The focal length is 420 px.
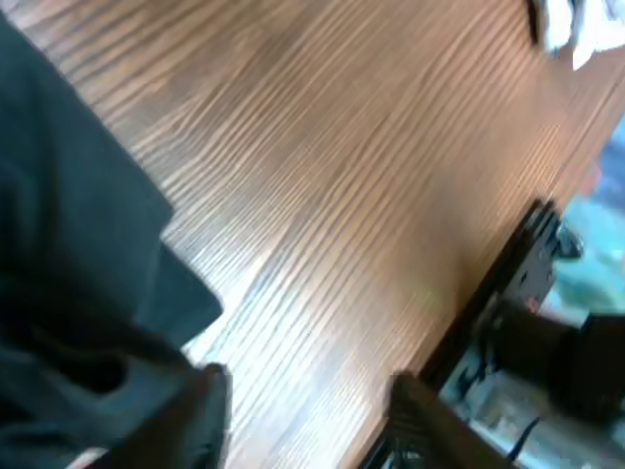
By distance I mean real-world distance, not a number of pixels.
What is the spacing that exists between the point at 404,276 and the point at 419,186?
73 mm

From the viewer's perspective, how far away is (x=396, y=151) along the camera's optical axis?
31.4 cm

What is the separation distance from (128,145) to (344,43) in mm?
150

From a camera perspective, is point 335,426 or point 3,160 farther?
point 335,426

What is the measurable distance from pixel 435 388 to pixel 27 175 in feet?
1.101

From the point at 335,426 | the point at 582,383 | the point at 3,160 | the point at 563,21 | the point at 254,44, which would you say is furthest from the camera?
the point at 563,21

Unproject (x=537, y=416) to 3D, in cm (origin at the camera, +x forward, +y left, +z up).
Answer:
(31.5, -16.9, -13.6)

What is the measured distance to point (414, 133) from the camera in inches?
12.72

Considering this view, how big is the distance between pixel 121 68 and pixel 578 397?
0.324 metres

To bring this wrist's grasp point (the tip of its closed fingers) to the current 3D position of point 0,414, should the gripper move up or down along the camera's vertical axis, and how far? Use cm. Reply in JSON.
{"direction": "down", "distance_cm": 3.7}

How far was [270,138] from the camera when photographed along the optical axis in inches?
9.92

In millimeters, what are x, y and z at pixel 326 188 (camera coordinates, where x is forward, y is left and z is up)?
(283, -9, 31)

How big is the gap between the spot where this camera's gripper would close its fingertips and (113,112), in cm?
16.9

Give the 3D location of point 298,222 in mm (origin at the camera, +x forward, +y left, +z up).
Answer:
(274, 9, 8)

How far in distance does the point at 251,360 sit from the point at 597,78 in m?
0.492

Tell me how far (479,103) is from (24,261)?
0.347 meters

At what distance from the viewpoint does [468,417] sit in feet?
1.227

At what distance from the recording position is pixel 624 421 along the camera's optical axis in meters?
0.254

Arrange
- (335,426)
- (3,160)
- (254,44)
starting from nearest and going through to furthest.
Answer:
1. (3,160)
2. (254,44)
3. (335,426)

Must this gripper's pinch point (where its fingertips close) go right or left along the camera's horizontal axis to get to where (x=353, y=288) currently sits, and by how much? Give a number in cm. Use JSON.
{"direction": "right", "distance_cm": 3.1}

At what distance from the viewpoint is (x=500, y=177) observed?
40.0cm

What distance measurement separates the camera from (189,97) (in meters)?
0.220

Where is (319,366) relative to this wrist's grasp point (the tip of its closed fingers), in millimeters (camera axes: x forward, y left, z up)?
(212, -6, -62)

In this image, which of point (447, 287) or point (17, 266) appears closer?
point (17, 266)

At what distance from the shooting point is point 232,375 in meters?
0.265

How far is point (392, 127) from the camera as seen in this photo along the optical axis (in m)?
0.308

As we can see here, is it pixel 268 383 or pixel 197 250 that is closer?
pixel 197 250
